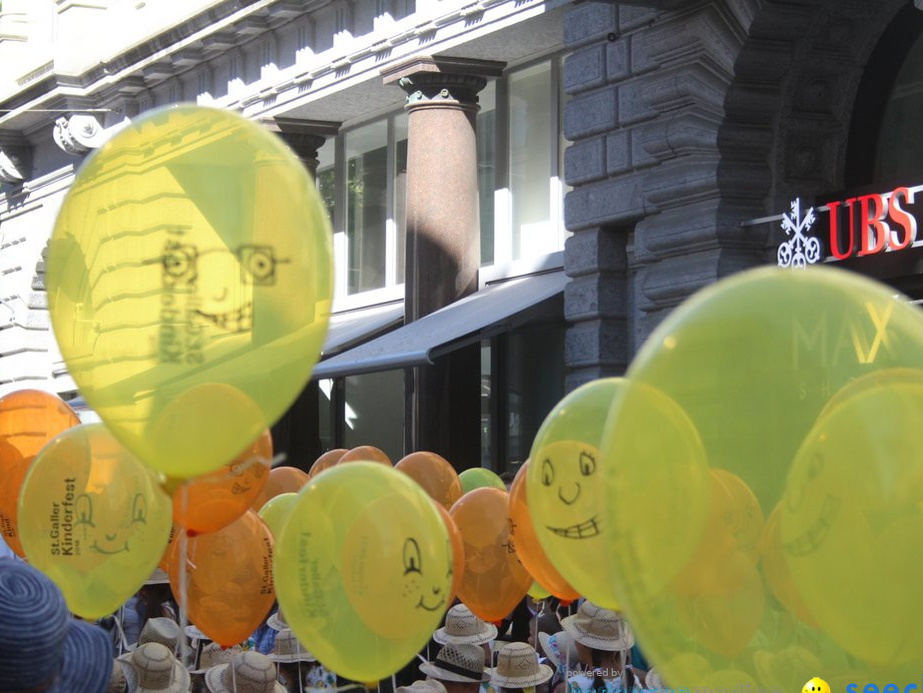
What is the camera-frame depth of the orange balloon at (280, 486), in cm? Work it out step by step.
Edge pixels: (253, 506), (309, 478)
Real size across the line of sight: about 34.7 cm
Size in pixels = sqrt((309 - 253)^2 + (506 - 478)^2) = 63 px
Focal length: about 1470 px
Distance = focal length * real size / size in pixels = 1470 * 34.7 / 63 = 809.7 cm
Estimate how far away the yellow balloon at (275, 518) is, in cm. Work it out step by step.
Edge pixels: (296, 492), (273, 538)
Real size across the line of sight: about 23.4 cm
Size in pixels = sqrt((296 - 273)^2 + (538 - 492)^2) = 51 px
Distance = focal length * real size / size in pixels = 1470 * 23.4 / 51 = 674.5 cm
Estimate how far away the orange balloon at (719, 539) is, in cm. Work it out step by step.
Edge pixels: (729, 472), (695, 594)
Real size across the line of sight: about 26.2 cm
Size in pixels = sqrt((729 - 695)^2 + (594 - 472)^2) = 127 px
Distance = focal length * real size / size in pixels = 1470 * 26.2 / 127 = 303.3 cm
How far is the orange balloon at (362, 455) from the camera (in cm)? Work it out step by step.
Edge pixels: (338, 461), (393, 464)
Real size across the line of sight: about 30.1 cm
Size in pixels = sqrt((393 - 338)^2 + (464 - 461)^2) = 55 px
Distance = focal length * real size / size in pixels = 1470 * 30.1 / 55 = 804.5 cm
